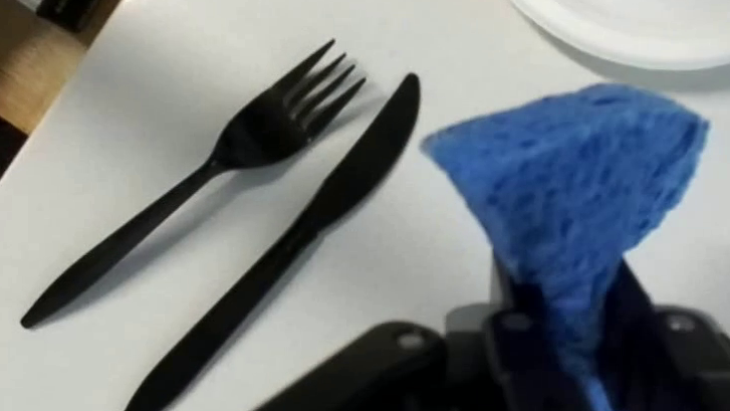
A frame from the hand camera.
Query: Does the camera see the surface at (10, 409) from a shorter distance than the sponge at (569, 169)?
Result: no
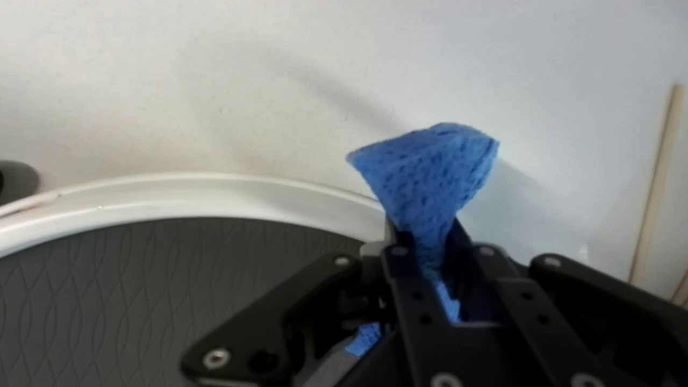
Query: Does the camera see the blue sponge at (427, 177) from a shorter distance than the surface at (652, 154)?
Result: yes
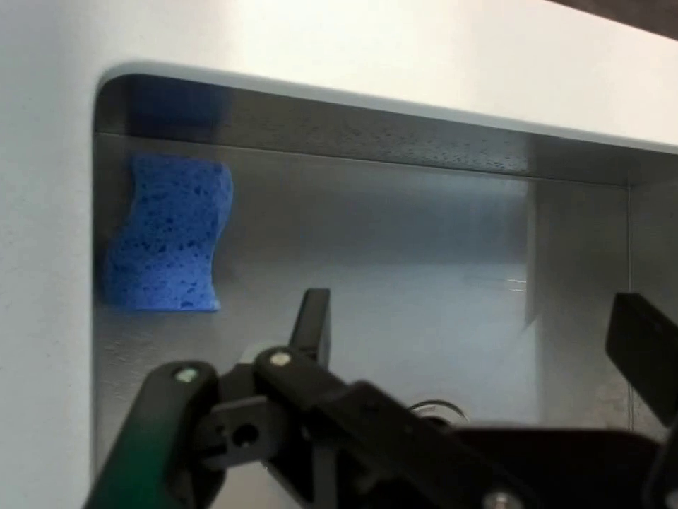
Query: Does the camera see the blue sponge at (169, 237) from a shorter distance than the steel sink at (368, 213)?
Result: yes
